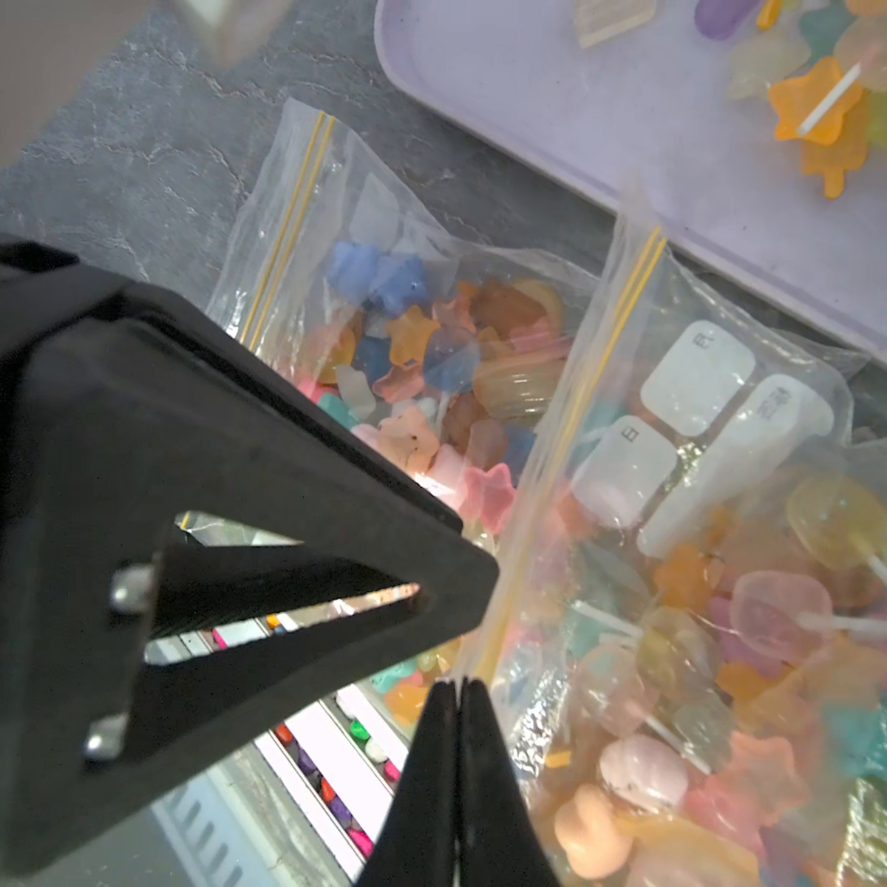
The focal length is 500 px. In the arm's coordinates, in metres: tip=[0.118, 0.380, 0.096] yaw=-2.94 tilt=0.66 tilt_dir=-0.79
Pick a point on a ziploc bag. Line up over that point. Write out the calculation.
Ziploc bag: pixel (420, 327)
Where the gripper would land: (547, 610)
Error right in the image ≈ -0.041 m
Error up in the image ≈ 0.092 m
Image right, in the arm's axes = (cos(yaw), sin(yaw)) = (cos(-2.94), sin(-2.94)) = (-0.980, -0.200)
Image up, in the arm's axes = (-sin(yaw), cos(yaw)) = (0.200, -0.980)
Move = error right × image right + error up × image up = -0.041 × (-0.980, -0.200) + 0.092 × (0.200, -0.980) = (0.059, -0.082) m
Target = tip + move = (0.118, 0.380) + (0.059, -0.082) = (0.177, 0.298) m
Length of the move = √(0.059² + (-0.082)²) = 0.101 m
Already lined up (within 0.02 m)? 0.101 ≥ 0.02, so no
